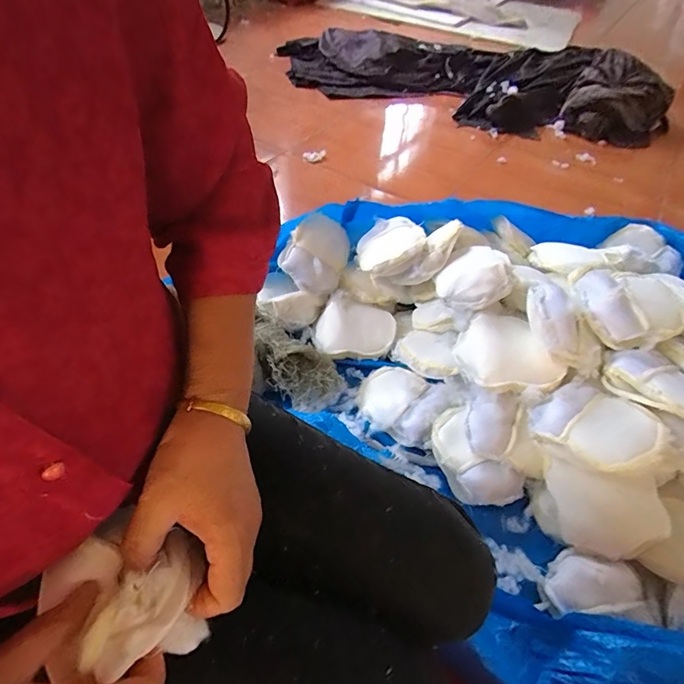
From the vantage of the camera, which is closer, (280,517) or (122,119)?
(122,119)

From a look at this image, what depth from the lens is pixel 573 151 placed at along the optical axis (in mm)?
1734

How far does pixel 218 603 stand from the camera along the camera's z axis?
0.777ft

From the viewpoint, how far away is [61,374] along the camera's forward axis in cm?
19.1

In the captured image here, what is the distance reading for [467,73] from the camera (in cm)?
218.4

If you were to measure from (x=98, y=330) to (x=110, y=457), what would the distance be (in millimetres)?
73

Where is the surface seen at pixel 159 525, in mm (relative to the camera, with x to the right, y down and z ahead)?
(-106, 106, 237)

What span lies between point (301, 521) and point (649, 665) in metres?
0.532

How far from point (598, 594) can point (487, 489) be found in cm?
19.5

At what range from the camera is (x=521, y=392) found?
0.705 meters

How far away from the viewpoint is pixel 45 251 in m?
0.171

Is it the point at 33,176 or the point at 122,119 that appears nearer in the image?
the point at 33,176

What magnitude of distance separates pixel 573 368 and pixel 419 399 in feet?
0.870

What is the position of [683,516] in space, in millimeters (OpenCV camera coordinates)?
(506, 260, 626)

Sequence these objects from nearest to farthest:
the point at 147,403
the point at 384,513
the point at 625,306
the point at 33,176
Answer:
the point at 33,176, the point at 147,403, the point at 384,513, the point at 625,306

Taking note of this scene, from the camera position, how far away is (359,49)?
217.7 cm

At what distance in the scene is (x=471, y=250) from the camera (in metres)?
0.882

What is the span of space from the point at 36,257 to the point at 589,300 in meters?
0.797

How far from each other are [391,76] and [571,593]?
7.442 ft

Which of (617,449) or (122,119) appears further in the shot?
(617,449)

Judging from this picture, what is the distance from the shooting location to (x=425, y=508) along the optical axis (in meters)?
0.333

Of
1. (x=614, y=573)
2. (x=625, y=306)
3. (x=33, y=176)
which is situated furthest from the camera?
(x=625, y=306)

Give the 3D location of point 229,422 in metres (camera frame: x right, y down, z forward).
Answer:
(-0.072, 0.051, 0.264)
